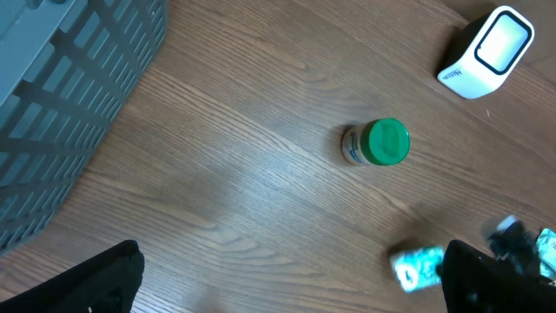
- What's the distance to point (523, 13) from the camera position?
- 47.8 centimeters
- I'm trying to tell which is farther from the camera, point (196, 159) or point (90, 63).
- Point (196, 159)
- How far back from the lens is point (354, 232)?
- 45.9 centimeters
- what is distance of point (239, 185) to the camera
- 41.8 centimeters
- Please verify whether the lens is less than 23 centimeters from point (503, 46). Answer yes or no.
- No
